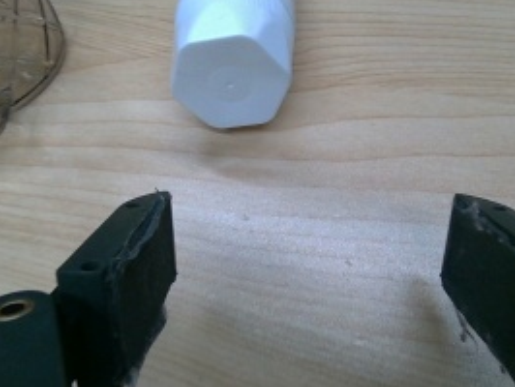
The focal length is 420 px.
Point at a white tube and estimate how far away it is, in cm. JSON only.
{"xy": [237, 6], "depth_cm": 11.5}
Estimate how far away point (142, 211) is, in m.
0.09
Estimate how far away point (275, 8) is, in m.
0.12
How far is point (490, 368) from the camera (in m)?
0.10
